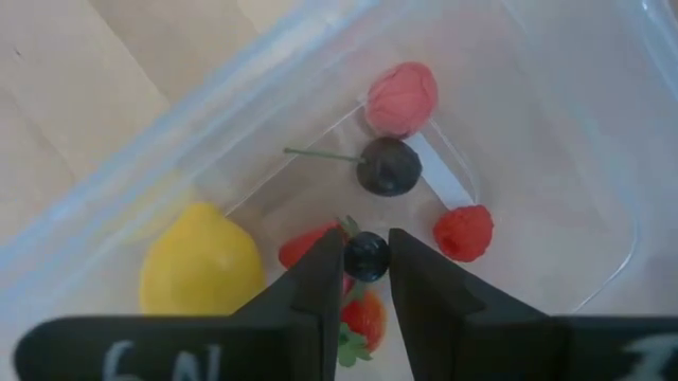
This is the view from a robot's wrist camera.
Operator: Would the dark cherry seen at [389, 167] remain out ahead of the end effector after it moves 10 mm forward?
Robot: Yes.
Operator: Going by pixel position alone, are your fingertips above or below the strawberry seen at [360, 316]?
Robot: Above.
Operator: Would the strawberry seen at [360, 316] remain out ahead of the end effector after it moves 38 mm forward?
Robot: No.
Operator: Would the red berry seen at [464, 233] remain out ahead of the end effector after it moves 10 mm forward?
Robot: Yes.
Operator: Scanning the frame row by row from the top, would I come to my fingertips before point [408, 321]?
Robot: Yes.
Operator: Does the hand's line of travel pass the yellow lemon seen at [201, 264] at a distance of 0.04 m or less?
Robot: No.
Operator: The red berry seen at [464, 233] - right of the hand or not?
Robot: Yes.
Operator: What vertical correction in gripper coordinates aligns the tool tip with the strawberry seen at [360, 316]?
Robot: 40 mm down.
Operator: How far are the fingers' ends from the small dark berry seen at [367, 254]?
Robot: Approx. 5 mm.
